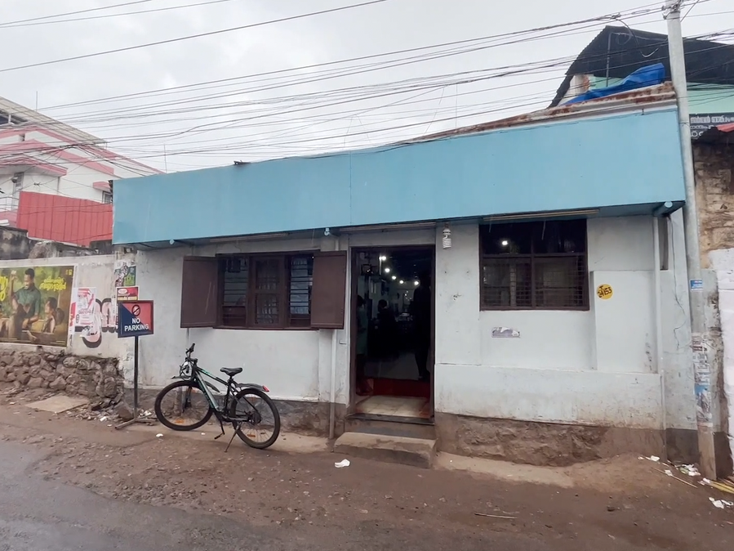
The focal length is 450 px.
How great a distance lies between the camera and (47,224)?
18.0m

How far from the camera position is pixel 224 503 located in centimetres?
446

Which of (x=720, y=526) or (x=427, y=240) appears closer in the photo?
(x=720, y=526)

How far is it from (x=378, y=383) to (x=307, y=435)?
5.79 ft

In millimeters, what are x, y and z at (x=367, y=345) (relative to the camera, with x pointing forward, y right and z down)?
(8820, -8, 1356)

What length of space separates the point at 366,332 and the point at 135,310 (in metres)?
3.93

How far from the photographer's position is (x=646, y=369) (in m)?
5.33

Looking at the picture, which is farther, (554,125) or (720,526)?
(554,125)

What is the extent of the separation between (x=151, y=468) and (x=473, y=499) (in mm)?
3689

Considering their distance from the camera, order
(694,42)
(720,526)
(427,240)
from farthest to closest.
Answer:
(694,42) > (427,240) > (720,526)

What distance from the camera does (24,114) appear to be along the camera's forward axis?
25.4 m

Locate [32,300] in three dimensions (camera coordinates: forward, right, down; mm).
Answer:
(9714, -7201, 537)

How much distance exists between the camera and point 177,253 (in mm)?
7618

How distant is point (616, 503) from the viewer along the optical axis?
4537mm

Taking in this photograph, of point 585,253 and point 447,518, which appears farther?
point 585,253

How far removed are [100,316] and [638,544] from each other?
9046 mm

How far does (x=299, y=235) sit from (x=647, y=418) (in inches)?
200

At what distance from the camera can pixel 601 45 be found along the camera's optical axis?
12.8 meters

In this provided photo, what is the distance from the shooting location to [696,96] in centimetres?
1253

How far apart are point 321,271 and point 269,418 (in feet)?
7.22

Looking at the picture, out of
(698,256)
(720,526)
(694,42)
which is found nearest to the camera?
(720,526)

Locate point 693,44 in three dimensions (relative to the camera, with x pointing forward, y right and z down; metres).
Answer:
(11.95, 8.53, -6.03)

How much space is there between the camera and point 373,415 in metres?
6.48
